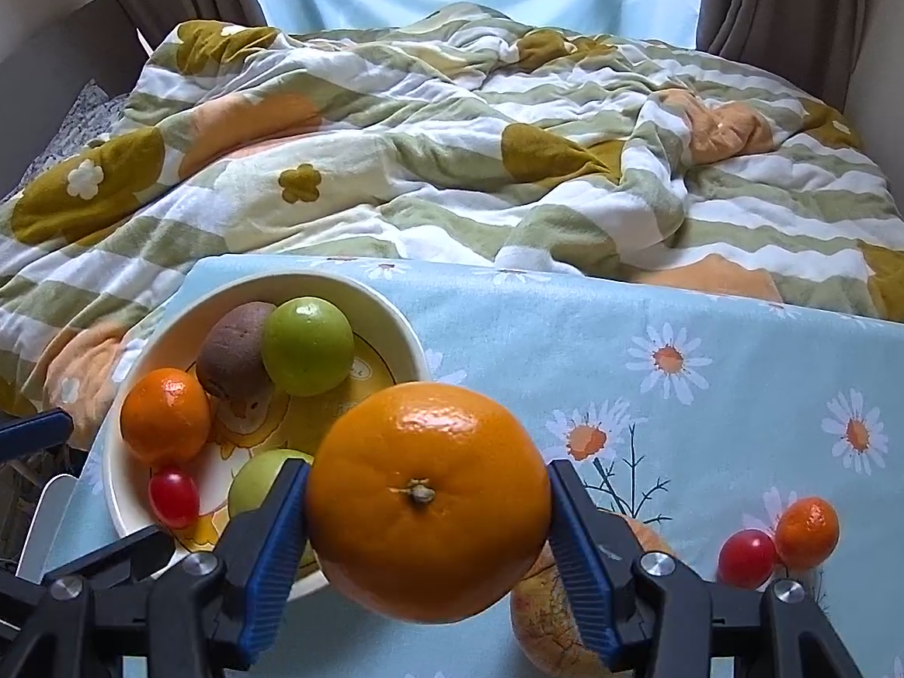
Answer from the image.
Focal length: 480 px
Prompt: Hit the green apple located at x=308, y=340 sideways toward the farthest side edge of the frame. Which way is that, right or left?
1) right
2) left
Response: 1

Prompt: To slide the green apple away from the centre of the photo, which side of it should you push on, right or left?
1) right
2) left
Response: 1

